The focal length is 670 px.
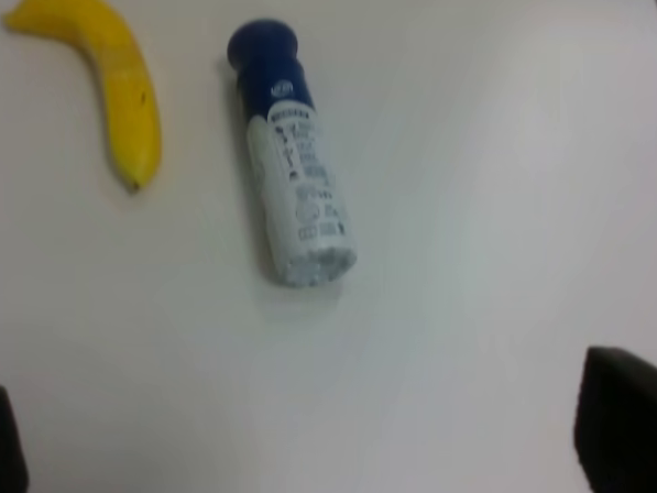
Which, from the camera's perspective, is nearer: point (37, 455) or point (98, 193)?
point (37, 455)

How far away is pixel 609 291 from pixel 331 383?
185 mm

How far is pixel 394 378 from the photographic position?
0.386 metres

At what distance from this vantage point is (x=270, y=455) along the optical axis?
36.1 centimetres

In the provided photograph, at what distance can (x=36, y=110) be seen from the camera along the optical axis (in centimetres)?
46.0

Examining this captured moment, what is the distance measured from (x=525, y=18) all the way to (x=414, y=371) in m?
0.306

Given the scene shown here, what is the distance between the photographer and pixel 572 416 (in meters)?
0.380

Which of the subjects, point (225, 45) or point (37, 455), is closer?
point (37, 455)

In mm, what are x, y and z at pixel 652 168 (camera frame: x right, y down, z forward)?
(225, -54, 470)

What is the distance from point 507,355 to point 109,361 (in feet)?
0.750

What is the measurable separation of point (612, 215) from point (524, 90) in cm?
11.4

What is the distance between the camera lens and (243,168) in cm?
44.9

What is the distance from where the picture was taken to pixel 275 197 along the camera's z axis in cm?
39.1

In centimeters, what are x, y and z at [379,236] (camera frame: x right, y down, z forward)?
(3.2, -0.7, 43.1)

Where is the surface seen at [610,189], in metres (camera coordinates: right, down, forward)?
(0.191, -0.038, 0.459)

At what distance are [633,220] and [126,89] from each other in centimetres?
34.2

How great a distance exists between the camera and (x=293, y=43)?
1.488 feet

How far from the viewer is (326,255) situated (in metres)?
0.379

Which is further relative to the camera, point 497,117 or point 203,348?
point 497,117

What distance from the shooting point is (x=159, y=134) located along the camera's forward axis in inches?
17.40

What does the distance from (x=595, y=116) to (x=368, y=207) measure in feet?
0.613
